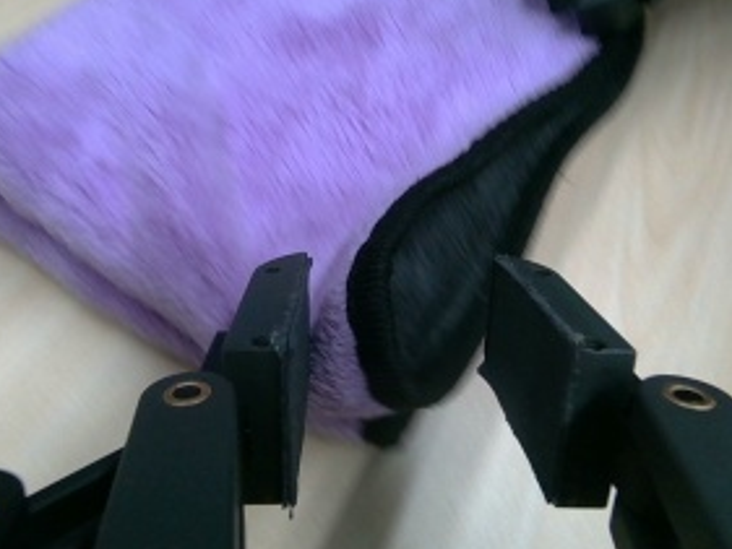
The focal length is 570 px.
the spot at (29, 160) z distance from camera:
14.2 centimetres.
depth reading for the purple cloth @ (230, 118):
15.8 centimetres.
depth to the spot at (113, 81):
15.6 centimetres.
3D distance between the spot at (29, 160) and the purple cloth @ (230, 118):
5.3 centimetres.
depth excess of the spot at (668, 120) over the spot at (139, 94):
6.2 centimetres.
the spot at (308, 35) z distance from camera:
18.2 centimetres.
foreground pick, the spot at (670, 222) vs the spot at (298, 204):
The spot at (298, 204).
